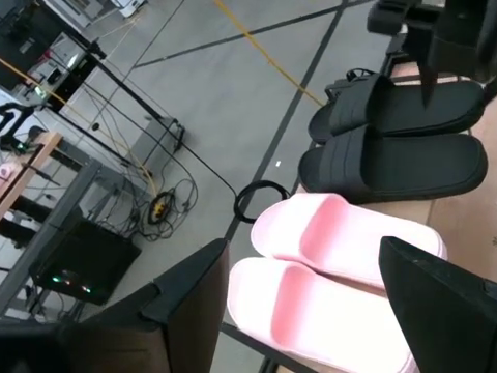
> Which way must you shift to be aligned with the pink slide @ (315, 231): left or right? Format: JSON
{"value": "right"}
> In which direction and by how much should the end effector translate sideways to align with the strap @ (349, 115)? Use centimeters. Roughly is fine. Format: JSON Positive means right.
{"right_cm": 10}
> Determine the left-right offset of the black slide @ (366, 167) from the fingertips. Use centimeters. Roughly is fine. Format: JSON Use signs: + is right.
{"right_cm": 11}
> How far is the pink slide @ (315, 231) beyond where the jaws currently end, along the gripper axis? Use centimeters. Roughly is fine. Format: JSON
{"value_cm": 26}
